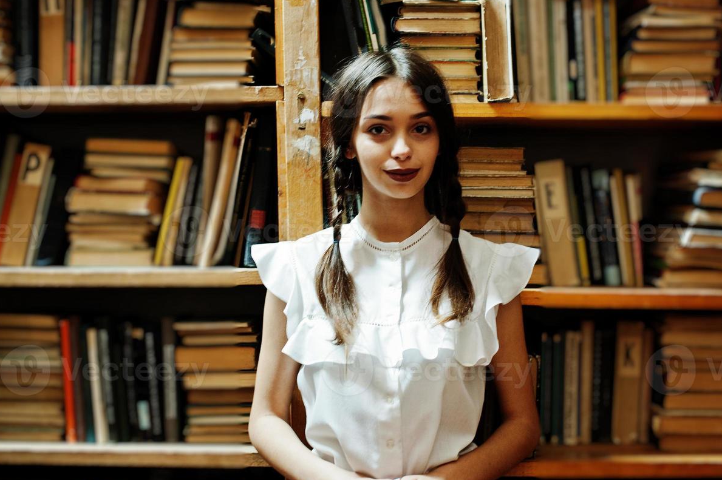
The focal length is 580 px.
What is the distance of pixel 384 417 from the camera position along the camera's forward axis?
103cm

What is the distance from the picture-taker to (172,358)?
53.5 inches

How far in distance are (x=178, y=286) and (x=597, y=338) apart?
38.0 inches

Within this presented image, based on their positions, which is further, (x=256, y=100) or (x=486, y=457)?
(x=256, y=100)

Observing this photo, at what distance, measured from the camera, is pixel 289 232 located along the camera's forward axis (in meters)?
1.24

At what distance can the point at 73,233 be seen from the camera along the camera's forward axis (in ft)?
4.52

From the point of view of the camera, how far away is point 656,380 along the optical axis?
1.31m

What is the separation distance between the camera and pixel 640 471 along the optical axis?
1.23m

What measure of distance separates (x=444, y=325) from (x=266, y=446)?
40 centimetres

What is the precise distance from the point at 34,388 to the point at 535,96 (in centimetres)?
135

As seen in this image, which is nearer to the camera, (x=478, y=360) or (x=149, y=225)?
(x=478, y=360)

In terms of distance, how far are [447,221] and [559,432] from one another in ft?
1.92

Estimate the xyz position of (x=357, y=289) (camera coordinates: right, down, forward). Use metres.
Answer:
(-0.01, 0.09, 1.10)

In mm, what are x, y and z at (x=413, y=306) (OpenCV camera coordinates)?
(99, 124, 1067)

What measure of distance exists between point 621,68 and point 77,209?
130cm

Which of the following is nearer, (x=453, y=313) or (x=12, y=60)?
(x=453, y=313)

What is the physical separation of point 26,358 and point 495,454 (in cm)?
110

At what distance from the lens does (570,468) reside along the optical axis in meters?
1.21

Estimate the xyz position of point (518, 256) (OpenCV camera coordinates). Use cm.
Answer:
(31, 3, 112)

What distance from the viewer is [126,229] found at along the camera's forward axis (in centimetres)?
136

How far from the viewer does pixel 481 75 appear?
125 centimetres
